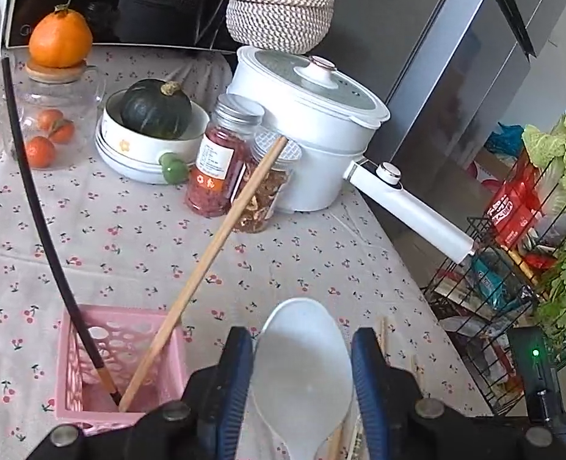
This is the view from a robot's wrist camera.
the point at (x=562, y=101) distance from the point at (x=502, y=294) (mm): 2518
deeper of the point at (x=502, y=294) and the point at (x=416, y=168): point at (x=416, y=168)
depth to the point at (x=336, y=248) (mm): 526
the point at (x=562, y=101) distance to camera (mm): 2067
measured depth of the point at (x=489, y=272) (mm): 549
farther from lens, the point at (x=178, y=319) or the point at (x=349, y=251): point at (x=349, y=251)
distance the point at (x=336, y=248) to the point at (x=178, y=319) (mm): 341
